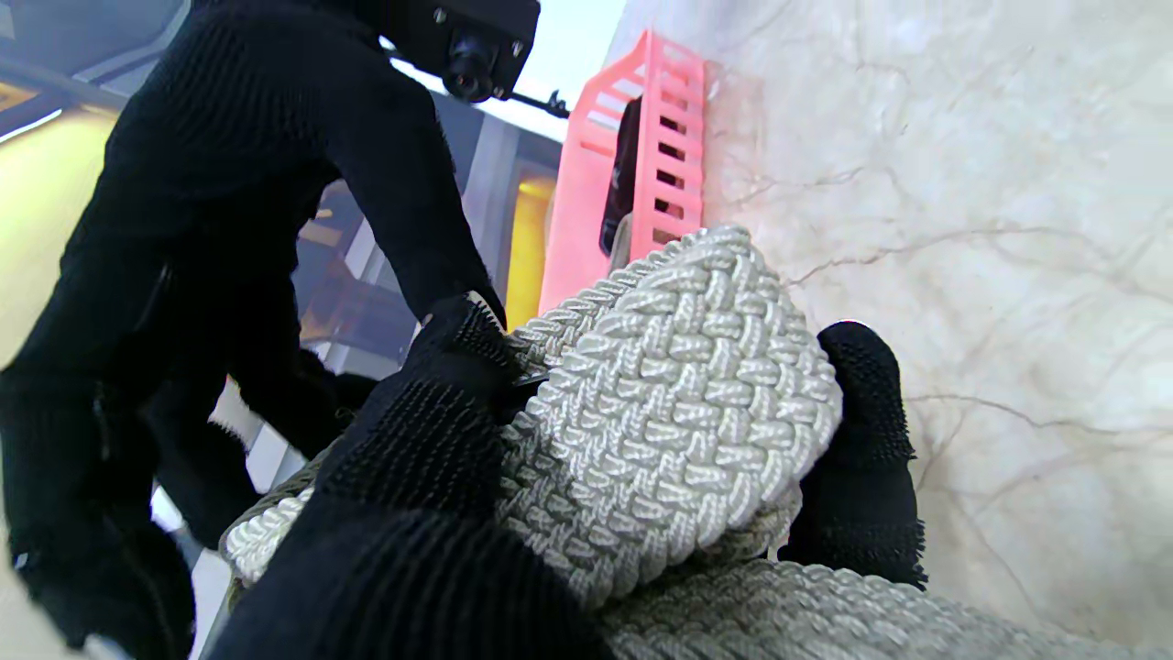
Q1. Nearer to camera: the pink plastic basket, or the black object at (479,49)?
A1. black object

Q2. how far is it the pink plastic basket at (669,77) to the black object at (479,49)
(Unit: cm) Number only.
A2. 24.7

